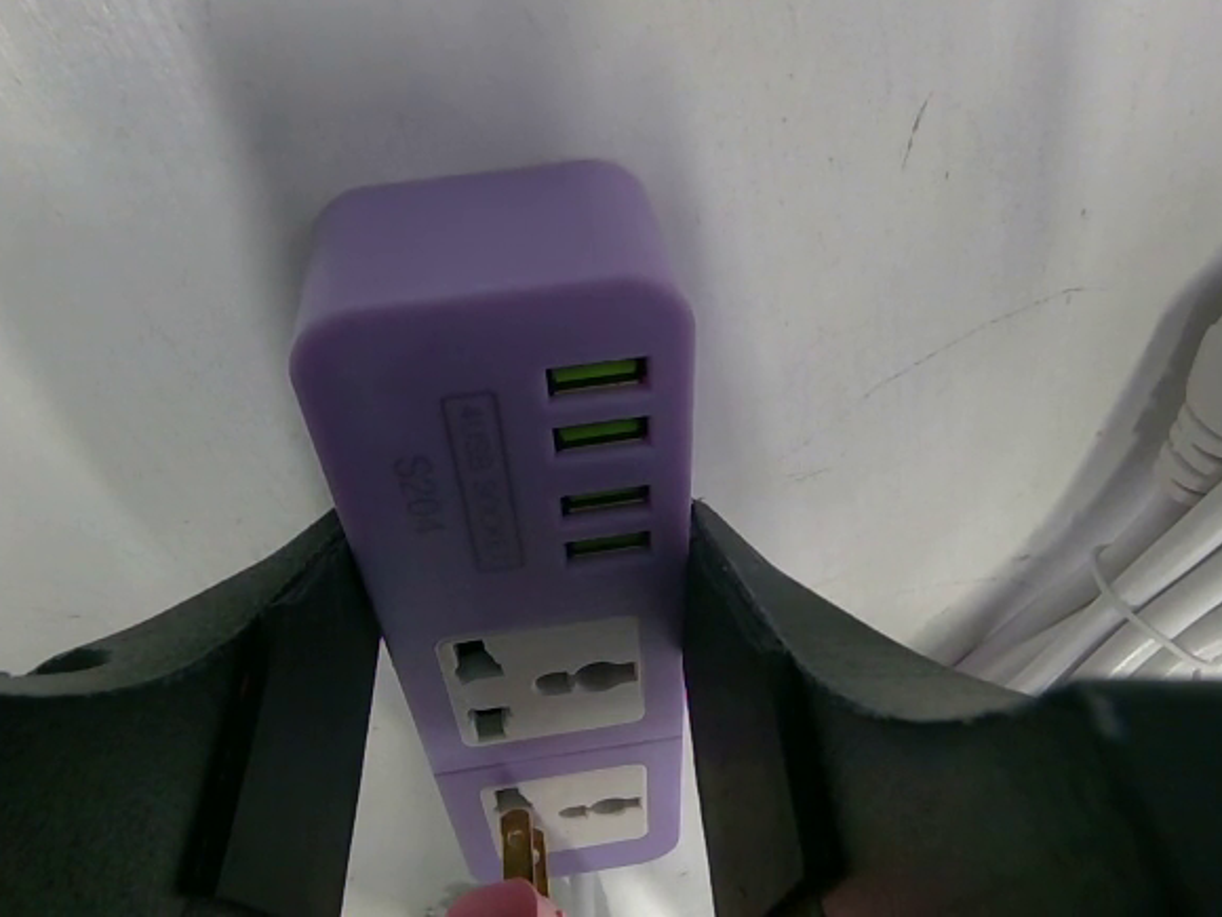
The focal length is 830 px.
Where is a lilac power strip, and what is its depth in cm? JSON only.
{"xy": [494, 357], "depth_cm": 9.3}
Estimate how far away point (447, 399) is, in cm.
9.6
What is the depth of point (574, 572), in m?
0.12
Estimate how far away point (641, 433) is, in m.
0.10
